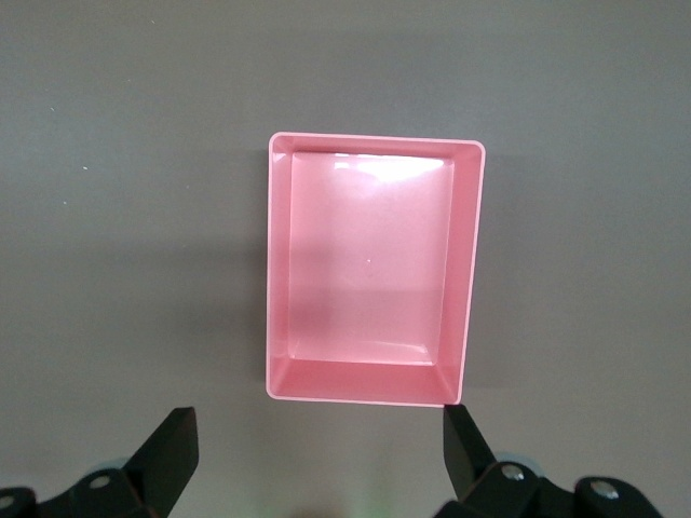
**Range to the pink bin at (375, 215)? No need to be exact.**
Roughly 57 centimeters.

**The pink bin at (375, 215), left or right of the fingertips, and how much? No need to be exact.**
5 centimeters to the right.

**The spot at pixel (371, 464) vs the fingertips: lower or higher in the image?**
Lower.

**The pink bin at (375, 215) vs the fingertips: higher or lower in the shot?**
Higher.

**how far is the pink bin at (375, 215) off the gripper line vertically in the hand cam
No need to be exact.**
7 centimeters up.

